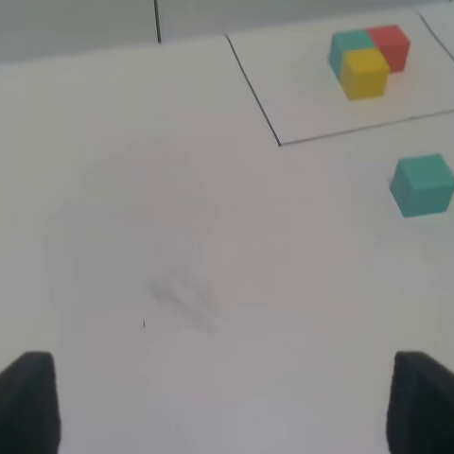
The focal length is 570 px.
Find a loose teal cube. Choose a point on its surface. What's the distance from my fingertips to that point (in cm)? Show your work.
Where the fingertips would meet: at (228, 370), depth ~ 12.4 cm
Loose teal cube: at (424, 184), depth ~ 51.8 cm
Forward = object depth - fingertip depth = 51.8 - 12.4 = 39.4 cm
Right of the fingertips ~ 18.7 cm
Down from the fingertips ~ -7.1 cm
Straight-line distance = sqrt(forward**2 + right**2 + down**2) = sqrt(39.4**2 + 18.7**2 + (-7.1)**2) = 44.2 cm
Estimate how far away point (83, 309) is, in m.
0.48
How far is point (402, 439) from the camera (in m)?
0.12
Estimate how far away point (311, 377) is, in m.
0.44
